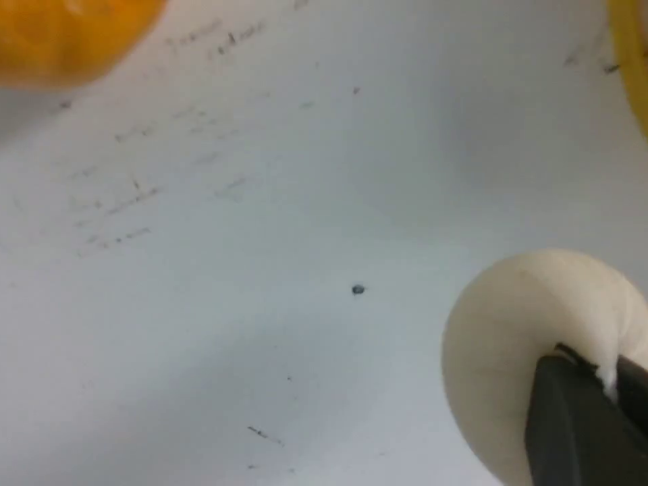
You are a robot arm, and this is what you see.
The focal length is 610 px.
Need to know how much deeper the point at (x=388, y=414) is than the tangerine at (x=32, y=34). Approximately 7.8cm.
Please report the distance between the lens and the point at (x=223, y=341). The depth is 21.0cm.
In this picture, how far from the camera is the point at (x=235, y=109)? Estimated at 19.3cm.
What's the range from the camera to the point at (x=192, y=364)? 21.2cm.
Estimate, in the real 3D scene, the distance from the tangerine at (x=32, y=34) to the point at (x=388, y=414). approx 15.7cm
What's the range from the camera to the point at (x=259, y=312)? Looks like 20.7cm.
